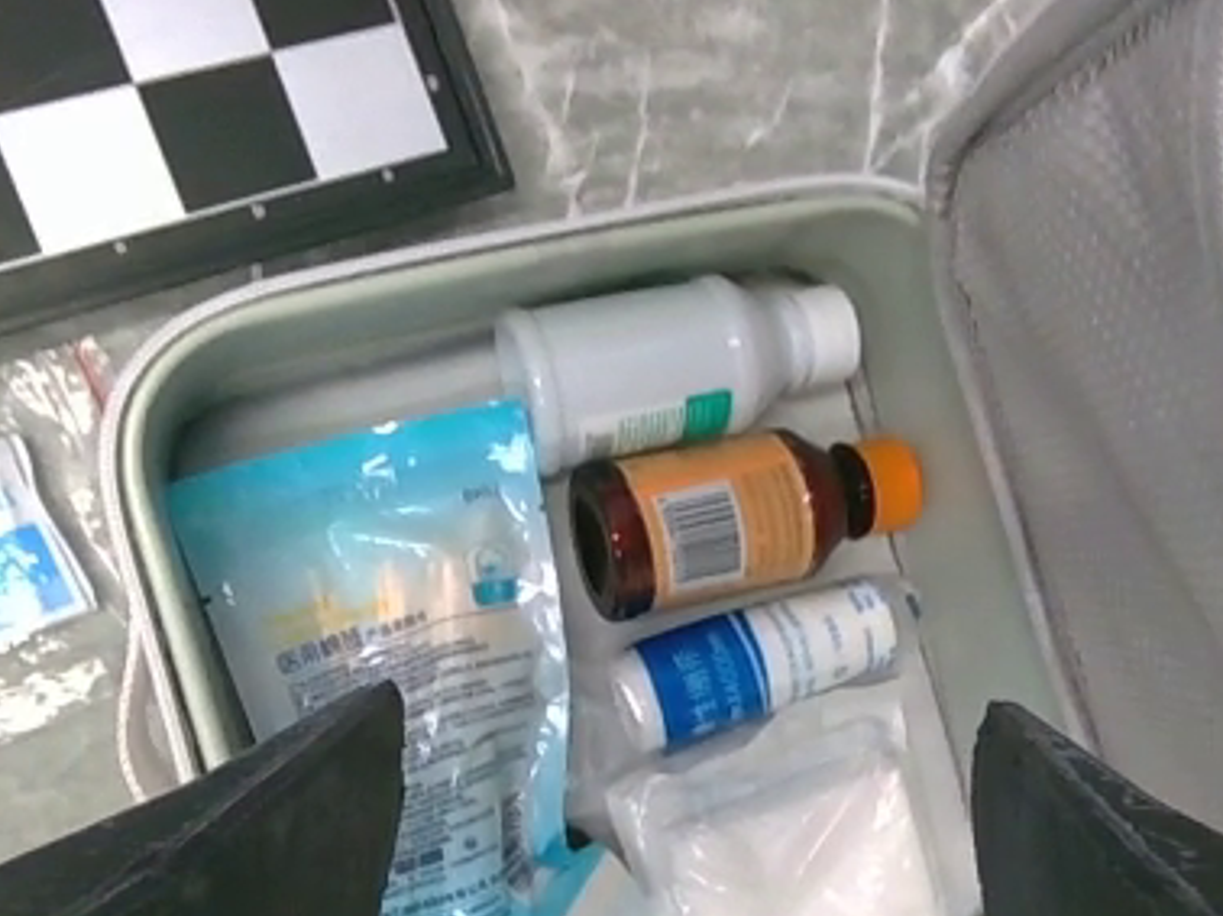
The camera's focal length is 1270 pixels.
teleop here, will the blue label at 710,674 fit between the pads at 20mm open? Answer in JSON. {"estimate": false}
What's the camera depth reading for the blue label at 710,674 (millimeters)? Answer in JSON. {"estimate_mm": 356}
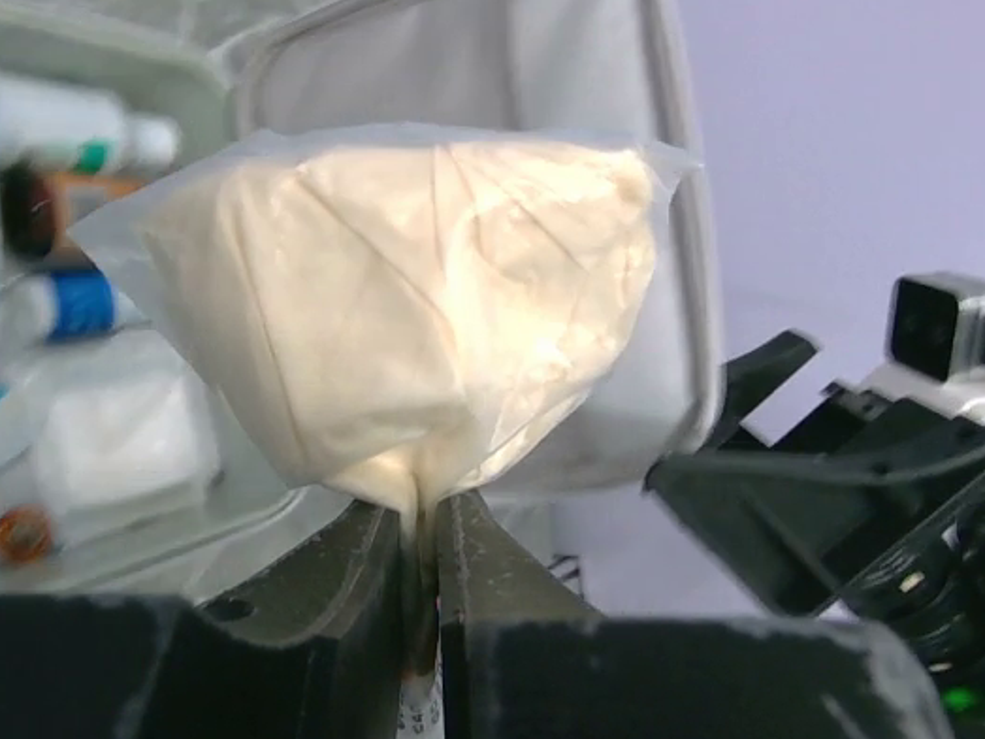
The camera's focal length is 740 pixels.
What's the camera depth reading for the lid at 530,29 (millimeters)? Answer in JSON. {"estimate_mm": 328}
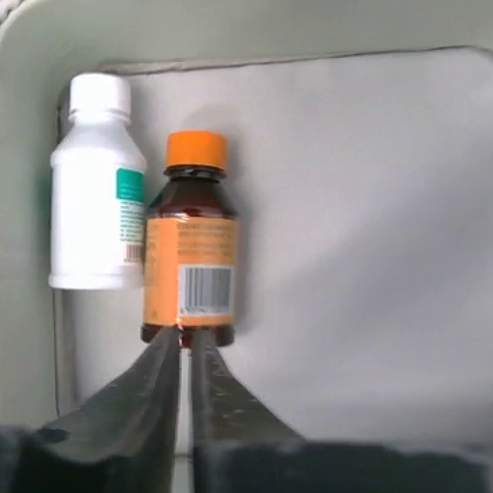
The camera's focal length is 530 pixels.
What's the camera depth reading for the amber bottle at 191,218 (millimeters)? Answer in JSON. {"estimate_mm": 232}
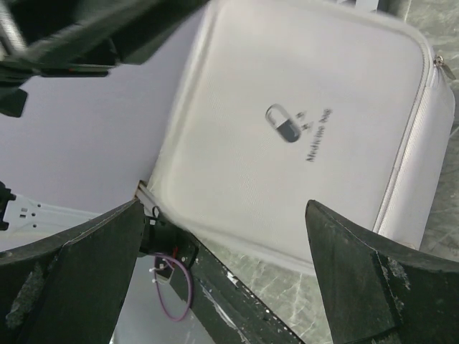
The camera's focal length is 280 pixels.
What's the camera depth reading for the pill logo (millimeters)? Answer in JSON. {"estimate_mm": 266}
